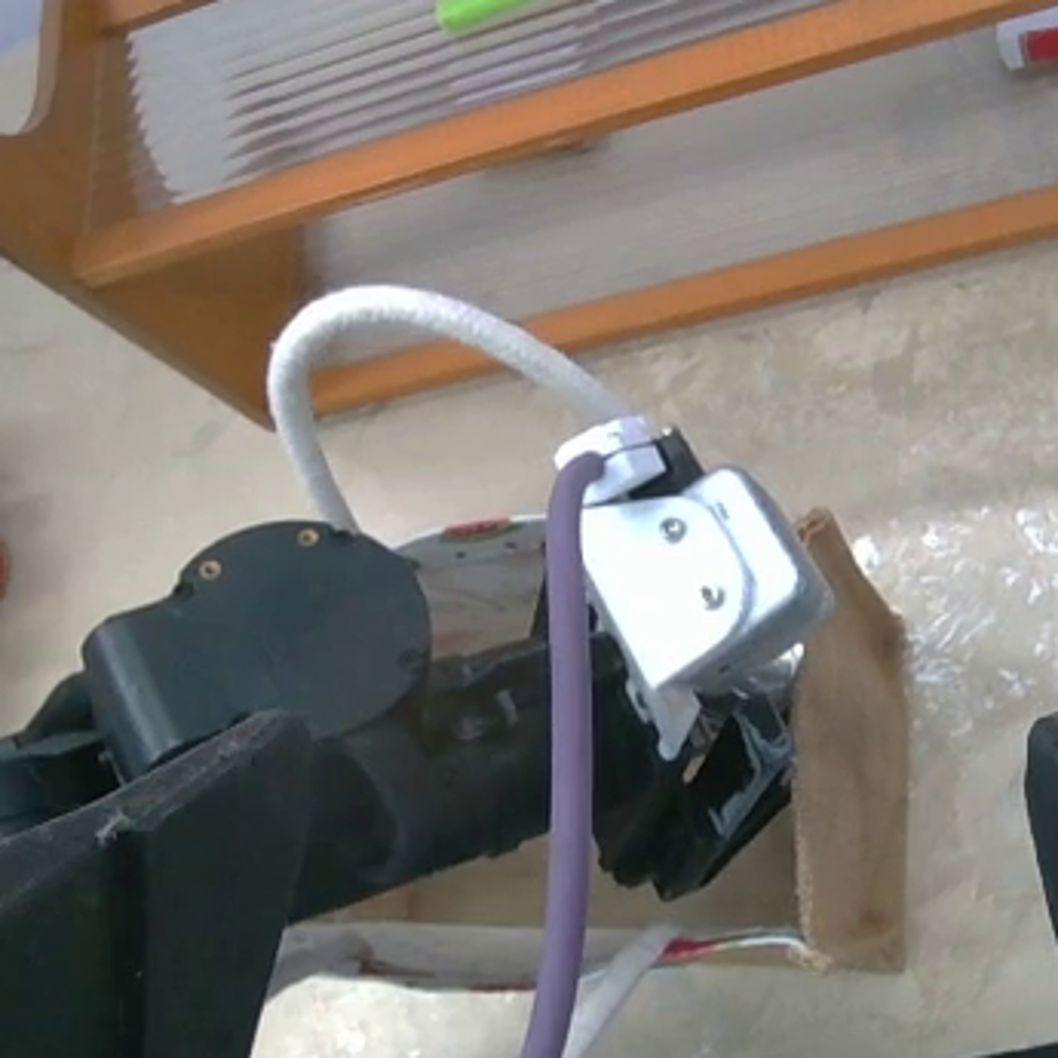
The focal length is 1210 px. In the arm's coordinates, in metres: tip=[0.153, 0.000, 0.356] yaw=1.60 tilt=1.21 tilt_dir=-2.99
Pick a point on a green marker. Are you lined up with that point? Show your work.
Green marker: at (476, 4)
Where the gripper would land if lowered straight down: (941, 900)
Error right in the image ≈ -0.130 m
Error up in the image ≈ 0.313 m
Image right, in the arm's axes = (cos(yaw), sin(yaw)) = (cos(1.60), sin(1.60)) = (-0.029, 1.000)
Image up, in the arm's axes = (-sin(yaw), cos(yaw)) = (-1.000, -0.029)
Move = error right × image right + error up × image up = -0.130 × (-0.029, 1.000) + 0.313 × (-1.000, -0.029) = (-0.309, -0.139) m
Target = tip + move = (0.153, 0.000) + (-0.309, -0.139) = (-0.156, -0.139) m
Length of the move = √((-0.309)² + (-0.139)²) = 0.339 m
Lined up (within 0.02 m)? 0.339 ≥ 0.02, so no
